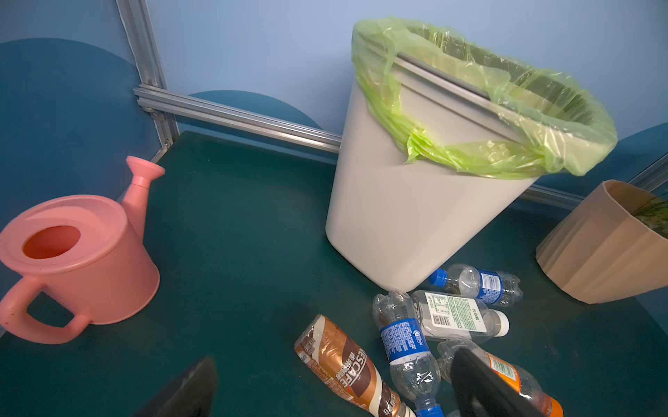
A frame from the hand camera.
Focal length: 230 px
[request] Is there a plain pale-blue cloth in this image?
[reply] No
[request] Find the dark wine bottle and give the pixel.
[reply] No dark wine bottle in this image
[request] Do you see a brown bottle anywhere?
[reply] Yes
